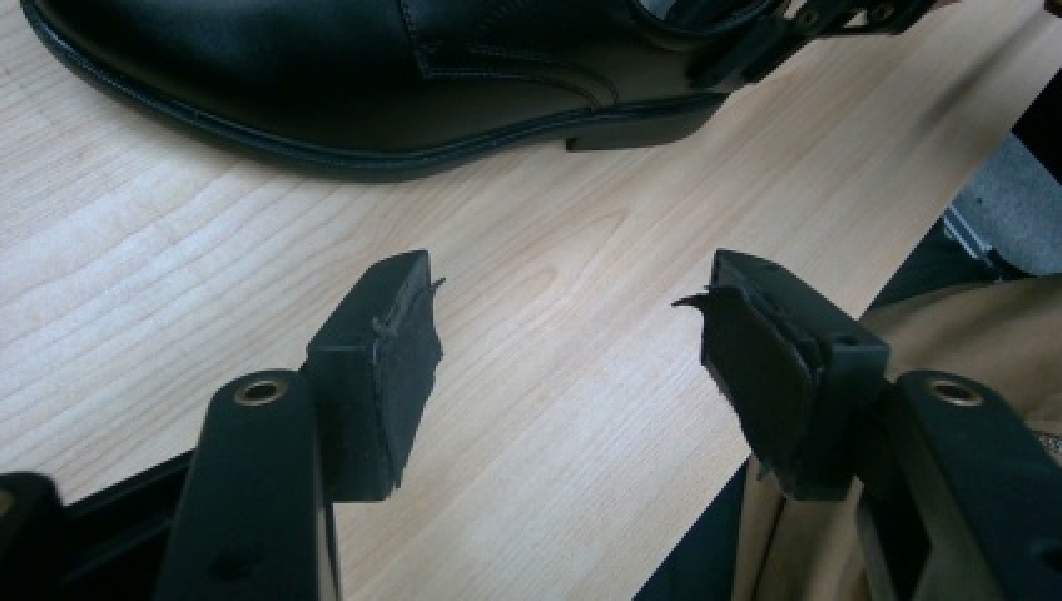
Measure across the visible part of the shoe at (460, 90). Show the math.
Actual size ~ 25.1 cm
Edge pixels: (106, 90), (730, 90)
Apparent size = 730 - 106 = 624 px
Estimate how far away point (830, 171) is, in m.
0.31
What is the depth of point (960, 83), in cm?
35.0
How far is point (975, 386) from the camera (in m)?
0.07
